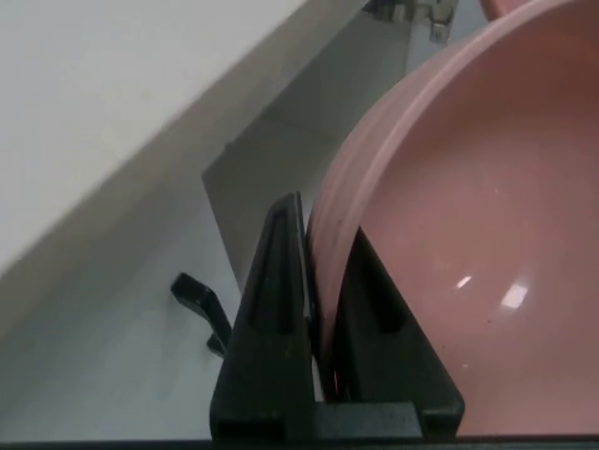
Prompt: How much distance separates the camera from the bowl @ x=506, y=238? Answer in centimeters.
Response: 15.1 centimeters

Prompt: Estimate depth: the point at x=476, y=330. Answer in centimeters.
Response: 15.0 centimeters

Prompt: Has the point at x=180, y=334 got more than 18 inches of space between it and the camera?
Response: no

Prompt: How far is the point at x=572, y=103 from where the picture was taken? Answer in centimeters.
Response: 12.8 centimeters

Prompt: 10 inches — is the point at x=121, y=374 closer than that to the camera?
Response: yes

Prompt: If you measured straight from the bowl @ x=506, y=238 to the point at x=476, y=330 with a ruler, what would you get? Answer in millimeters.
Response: 35 millimeters

